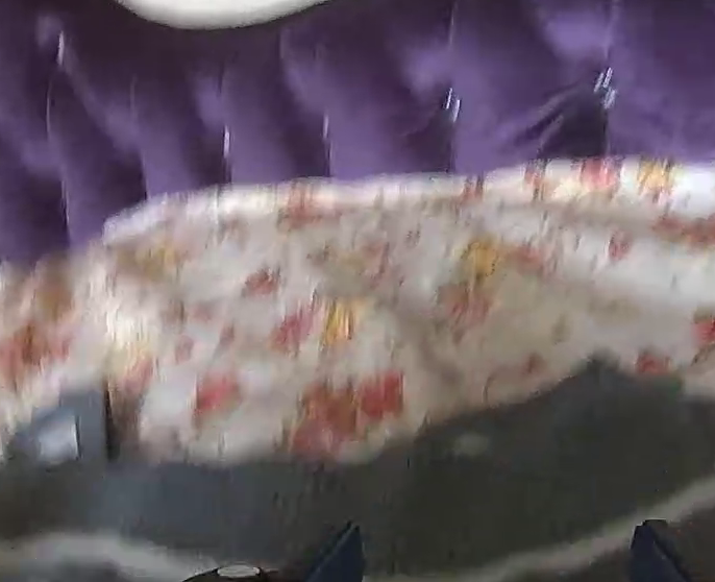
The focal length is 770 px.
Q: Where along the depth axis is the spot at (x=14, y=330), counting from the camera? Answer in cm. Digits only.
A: 48.4
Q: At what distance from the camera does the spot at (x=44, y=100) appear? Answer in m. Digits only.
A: 0.606
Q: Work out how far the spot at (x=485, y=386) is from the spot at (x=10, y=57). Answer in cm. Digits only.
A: 53.8
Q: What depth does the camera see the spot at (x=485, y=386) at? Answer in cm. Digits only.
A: 26.6
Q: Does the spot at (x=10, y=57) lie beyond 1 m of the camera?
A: No.
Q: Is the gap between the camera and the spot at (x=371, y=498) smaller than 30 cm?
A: Yes.
